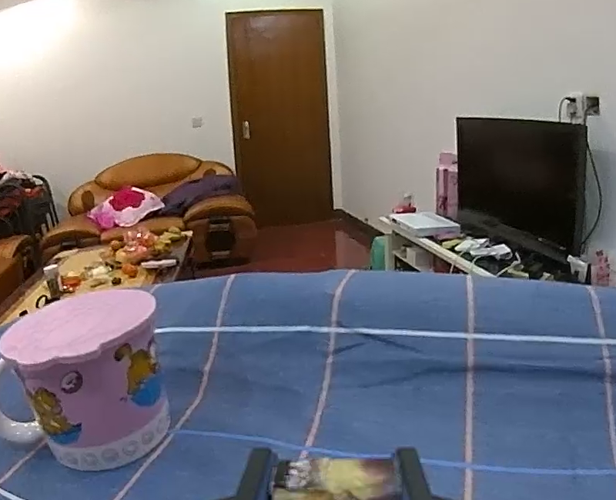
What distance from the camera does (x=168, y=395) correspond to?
1.031 ft

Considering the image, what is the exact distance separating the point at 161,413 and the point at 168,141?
4.14 m

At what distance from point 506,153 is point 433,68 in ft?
3.48

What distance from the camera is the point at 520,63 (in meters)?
1.78

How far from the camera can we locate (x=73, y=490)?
0.722ft

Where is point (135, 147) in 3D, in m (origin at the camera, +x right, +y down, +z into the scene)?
(-1.546, -0.976, 4.016)

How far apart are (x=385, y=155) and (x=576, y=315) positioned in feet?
10.57

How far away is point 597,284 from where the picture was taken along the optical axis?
1264 millimetres

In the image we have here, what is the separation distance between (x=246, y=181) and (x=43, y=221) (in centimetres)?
187.0

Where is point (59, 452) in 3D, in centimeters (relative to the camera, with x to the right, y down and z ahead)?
(-15.3, 11.5, 23.8)

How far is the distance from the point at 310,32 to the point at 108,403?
14.855 ft

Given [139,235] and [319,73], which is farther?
[319,73]

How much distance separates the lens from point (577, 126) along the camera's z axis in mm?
1336

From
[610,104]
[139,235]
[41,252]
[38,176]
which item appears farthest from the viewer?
[38,176]

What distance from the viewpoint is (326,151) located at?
451.5 centimetres

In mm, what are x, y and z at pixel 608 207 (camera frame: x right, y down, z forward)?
(1021, -195, 1389)

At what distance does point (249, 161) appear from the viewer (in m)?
4.33

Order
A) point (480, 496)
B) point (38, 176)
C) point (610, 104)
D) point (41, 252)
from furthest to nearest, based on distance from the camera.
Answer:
point (38, 176), point (41, 252), point (610, 104), point (480, 496)

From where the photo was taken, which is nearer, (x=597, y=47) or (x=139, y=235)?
(x=597, y=47)

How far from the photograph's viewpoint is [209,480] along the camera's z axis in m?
0.23

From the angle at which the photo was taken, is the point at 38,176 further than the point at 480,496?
Yes

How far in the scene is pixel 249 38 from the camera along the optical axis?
4.08 m

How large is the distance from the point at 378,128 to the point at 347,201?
104.9 centimetres
